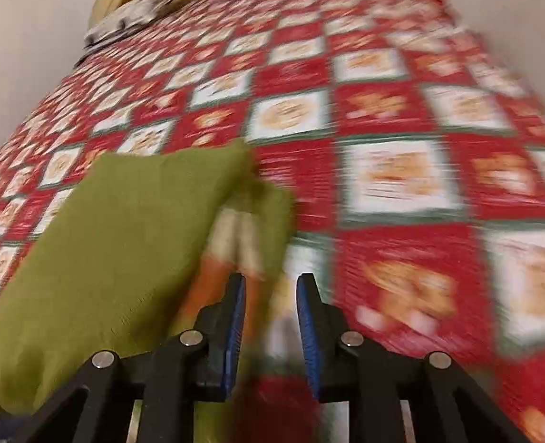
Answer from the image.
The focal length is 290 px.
Compute the depth difference, the bedspread at pixel (410, 165) minus the surface at (281, 300). Use centimeters. Digits only. 3.6
Estimate the distance between the camera and the surface at (138, 4). Use centimeters. Digits only. 99.0
How far from the camera would you say the striped cuffs at pixel (238, 241) is (centimeters)? Digits only. 18.1
Looking at this photo, is the surface at (361, 70) or the surface at (136, 335) farther from where the picture was taken? surface at (361, 70)
How far away does the surface at (413, 234) sit from the point where this was shot (centimeters)? Digits only. 16.7
I need to know if the surface at (231, 301) is closer than 7 centimeters to the camera. nope
